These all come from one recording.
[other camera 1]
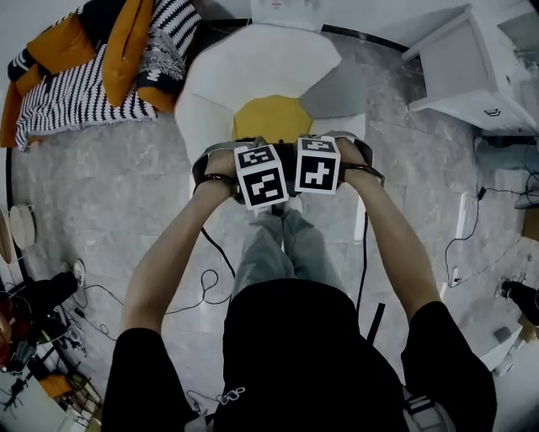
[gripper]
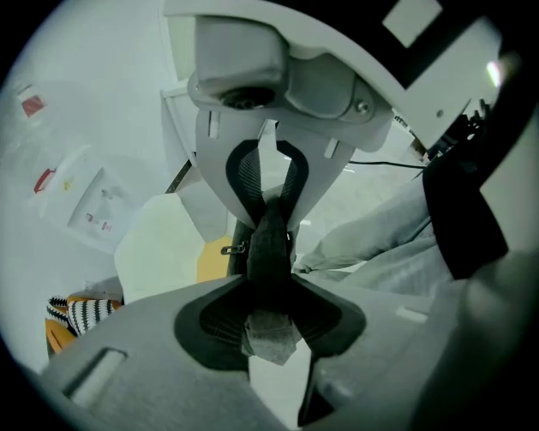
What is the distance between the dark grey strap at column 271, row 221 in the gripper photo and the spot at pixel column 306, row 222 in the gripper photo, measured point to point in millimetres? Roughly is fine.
about 1001 mm
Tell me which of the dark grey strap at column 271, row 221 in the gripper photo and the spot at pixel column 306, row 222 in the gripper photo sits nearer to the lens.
the dark grey strap at column 271, row 221 in the gripper photo
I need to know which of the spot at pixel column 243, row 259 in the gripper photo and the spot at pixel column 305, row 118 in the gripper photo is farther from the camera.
the spot at pixel column 243, row 259 in the gripper photo
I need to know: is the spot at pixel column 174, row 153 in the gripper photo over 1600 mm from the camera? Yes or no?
no
